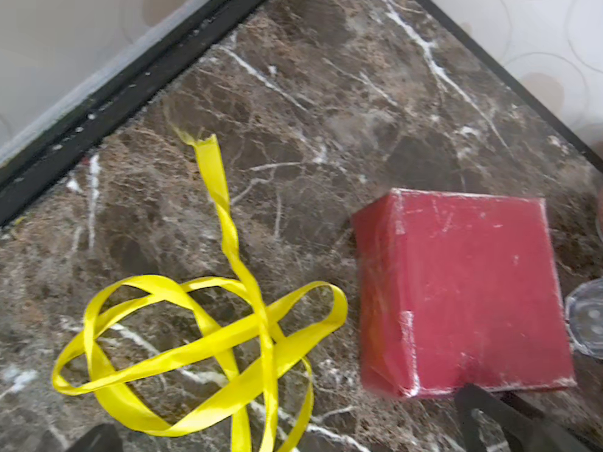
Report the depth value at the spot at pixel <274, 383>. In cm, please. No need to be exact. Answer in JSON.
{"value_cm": 29}
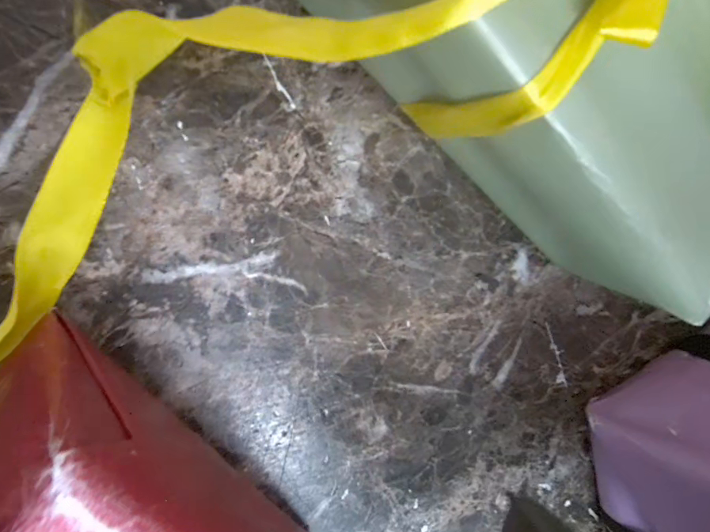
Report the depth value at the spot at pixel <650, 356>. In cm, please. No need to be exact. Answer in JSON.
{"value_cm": 30}
